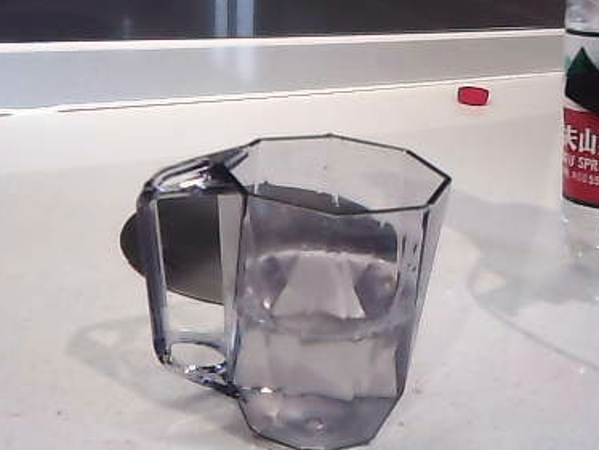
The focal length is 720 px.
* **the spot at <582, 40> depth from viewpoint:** 36.2 cm
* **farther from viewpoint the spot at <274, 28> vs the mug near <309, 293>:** The spot at <274, 28>
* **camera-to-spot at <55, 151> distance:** 55.6 cm
